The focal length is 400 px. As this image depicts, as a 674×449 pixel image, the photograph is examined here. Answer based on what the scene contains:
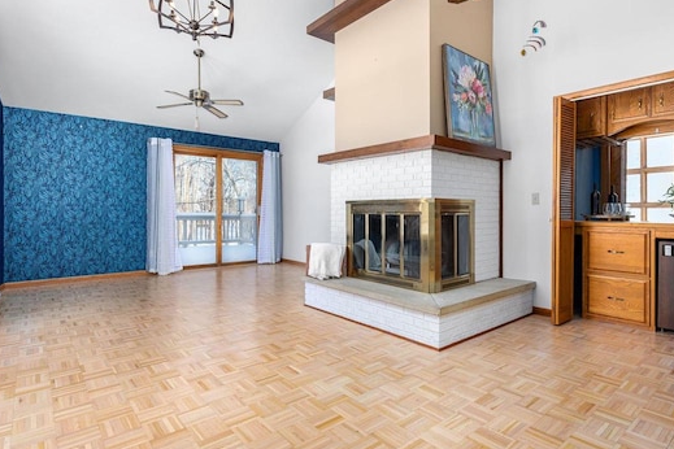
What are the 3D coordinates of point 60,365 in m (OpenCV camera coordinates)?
(-1.83, 0.94, 2.76)

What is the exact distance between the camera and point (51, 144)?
19.5 ft

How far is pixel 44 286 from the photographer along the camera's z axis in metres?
5.76

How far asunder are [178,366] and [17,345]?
1.46 meters

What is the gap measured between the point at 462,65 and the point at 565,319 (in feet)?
8.22

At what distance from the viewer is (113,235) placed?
6423mm

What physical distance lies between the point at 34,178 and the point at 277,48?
3815 mm

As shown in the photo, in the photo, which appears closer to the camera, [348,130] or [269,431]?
[269,431]

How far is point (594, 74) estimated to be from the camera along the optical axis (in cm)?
341

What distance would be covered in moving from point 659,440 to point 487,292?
1.75 m

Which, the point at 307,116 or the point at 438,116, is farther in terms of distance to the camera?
the point at 307,116

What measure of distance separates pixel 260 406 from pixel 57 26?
15.8 feet

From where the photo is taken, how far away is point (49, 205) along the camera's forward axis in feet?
19.4

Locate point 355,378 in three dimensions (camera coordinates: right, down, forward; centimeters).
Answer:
(12, 94, 243)

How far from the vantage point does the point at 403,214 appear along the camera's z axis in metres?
3.63

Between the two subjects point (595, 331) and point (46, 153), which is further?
point (46, 153)

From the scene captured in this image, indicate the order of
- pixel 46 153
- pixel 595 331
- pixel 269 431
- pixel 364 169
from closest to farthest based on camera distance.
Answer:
1. pixel 269 431
2. pixel 595 331
3. pixel 364 169
4. pixel 46 153

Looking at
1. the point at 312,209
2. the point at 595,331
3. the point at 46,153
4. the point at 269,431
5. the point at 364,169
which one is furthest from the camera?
the point at 312,209

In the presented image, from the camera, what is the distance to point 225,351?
9.70ft

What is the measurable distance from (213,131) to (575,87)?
18.9 ft

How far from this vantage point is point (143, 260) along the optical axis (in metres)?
6.70

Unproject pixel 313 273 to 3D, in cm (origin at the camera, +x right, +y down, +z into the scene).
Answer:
(-24, 51, 421)

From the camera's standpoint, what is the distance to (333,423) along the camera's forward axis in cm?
191
